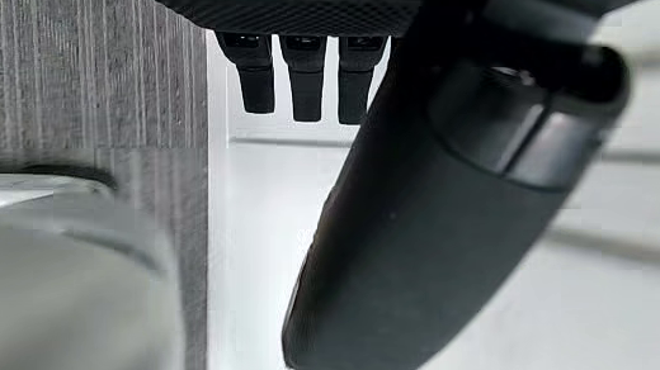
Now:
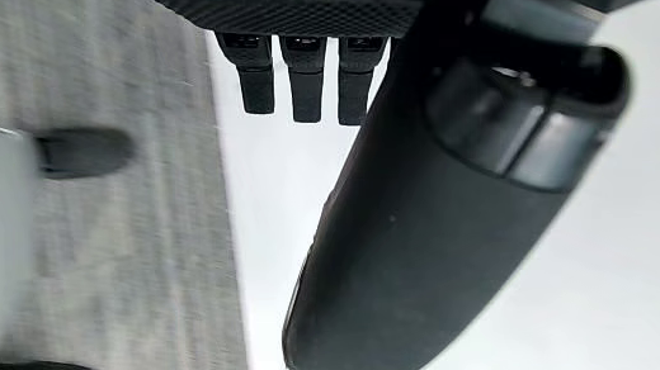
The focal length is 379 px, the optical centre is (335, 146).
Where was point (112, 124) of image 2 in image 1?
[96, 160]
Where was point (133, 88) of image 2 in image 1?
[123, 122]
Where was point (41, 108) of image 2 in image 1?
[25, 138]
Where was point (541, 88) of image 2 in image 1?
on the gripper
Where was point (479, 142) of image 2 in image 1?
on the gripper
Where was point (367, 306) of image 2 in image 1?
on the gripper
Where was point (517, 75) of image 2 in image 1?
on the gripper
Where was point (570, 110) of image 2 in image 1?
on the gripper
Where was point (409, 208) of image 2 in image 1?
on the gripper
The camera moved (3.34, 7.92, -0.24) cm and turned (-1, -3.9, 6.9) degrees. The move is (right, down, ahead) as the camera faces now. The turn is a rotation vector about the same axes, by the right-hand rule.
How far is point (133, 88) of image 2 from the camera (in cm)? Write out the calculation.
Match in image 1: (123, 122)
Lens distortion: small
Without the rotation = (123, 122) rotated by (1, 3.9, -6.9) degrees = (154, 140)
Parallax in y = 140 - 88 = 52 px
Pixels from centre = 140 - 146 = -6 px
Depth = (focal length * move down - pixels from centre * move ahead) / parallax = (379 * 7.92 - (-6) * (-0.24)) / 52 = (3001.68 - 1.44) / 52 = 3000.24 / 52 = 57.7 cm
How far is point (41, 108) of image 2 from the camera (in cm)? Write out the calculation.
Match in image 1: (25, 138)
Lens distortion: small
Without the rotation = (25, 138) rotated by (1, 3.9, -6.9) degrees = (67, 166)
Parallax in y = 166 - 108 = 58 px
Pixels from centre = 166 - 146 = 20 px
Depth = (focal length * move down - pixels from centre * move ahead) / parallax = (379 * 7.92 - 20 * (-0.24)) / 58 = (3001.68 - (-4.8)) / 58 = 3006.48 / 58 = 51.8 cm
